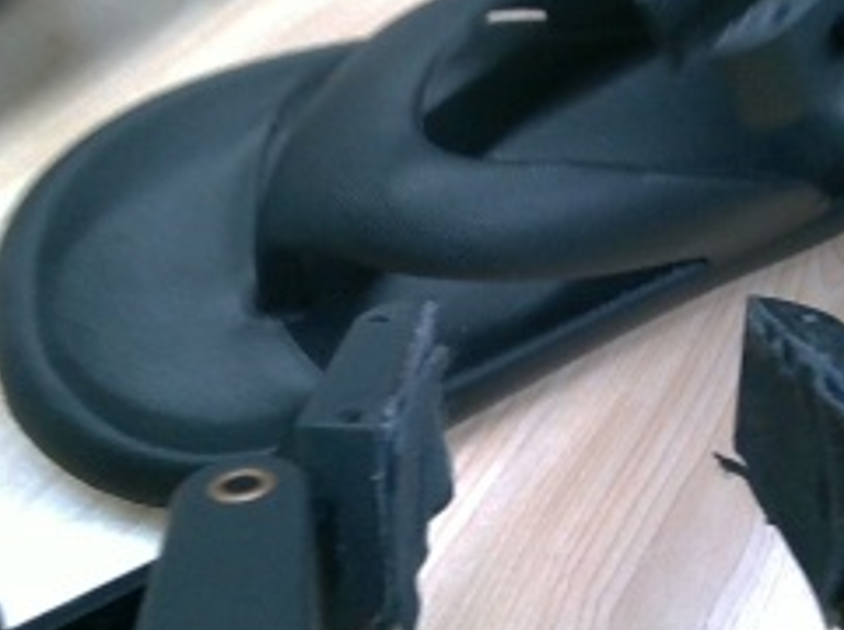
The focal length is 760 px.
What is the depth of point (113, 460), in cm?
14.8
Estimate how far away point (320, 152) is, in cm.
15.4
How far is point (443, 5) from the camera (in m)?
0.174
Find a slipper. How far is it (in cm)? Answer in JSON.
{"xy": [474, 162], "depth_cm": 15.4}
